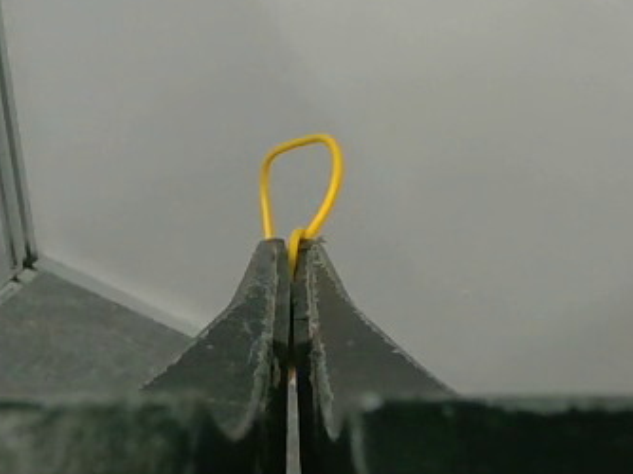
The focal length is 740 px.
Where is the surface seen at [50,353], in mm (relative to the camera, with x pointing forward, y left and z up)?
(905, 323, -140)

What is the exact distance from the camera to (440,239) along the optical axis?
2.433 feet

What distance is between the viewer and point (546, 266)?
0.703 meters

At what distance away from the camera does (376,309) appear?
2.715 ft

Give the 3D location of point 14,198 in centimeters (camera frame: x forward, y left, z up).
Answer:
(99.2, 40.9, 5.3)

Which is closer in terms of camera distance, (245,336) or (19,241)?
(245,336)

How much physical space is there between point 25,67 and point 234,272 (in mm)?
355

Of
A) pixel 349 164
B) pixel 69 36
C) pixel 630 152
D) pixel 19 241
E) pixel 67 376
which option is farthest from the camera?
pixel 19 241

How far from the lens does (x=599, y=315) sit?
0.705 metres

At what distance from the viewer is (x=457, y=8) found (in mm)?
610

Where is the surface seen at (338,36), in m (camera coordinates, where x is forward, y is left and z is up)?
(0.673, -0.020, 0.185)

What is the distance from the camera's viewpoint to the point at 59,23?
817mm

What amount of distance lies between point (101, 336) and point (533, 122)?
58.9 centimetres

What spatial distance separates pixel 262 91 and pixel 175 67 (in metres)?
0.107

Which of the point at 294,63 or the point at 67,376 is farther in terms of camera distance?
the point at 67,376

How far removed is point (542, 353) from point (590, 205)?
0.587 feet

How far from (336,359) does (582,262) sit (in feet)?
2.105

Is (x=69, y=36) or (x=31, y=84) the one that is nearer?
(x=69, y=36)

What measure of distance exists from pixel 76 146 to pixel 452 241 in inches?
18.88

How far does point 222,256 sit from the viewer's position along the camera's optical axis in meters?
0.892

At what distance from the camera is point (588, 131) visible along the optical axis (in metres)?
0.617

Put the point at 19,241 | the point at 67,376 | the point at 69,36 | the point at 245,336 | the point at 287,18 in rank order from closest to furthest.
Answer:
1. the point at 245,336
2. the point at 287,18
3. the point at 69,36
4. the point at 67,376
5. the point at 19,241

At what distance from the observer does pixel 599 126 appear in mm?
611
